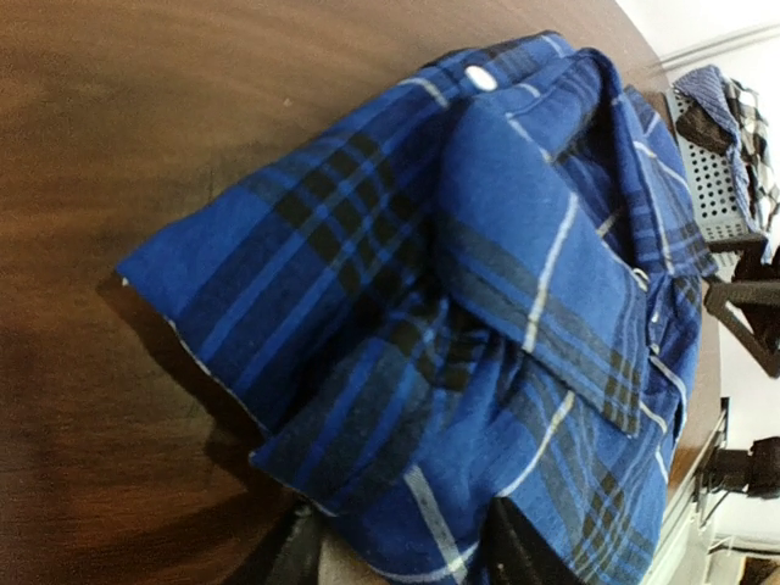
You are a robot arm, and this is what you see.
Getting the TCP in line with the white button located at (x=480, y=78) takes 1 inch to the right and 4 inches up.
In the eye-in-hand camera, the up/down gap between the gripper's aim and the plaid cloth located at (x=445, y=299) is 2 inches up.
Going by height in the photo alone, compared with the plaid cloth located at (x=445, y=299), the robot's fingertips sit lower.
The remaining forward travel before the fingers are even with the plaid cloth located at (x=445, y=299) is 1 inch.
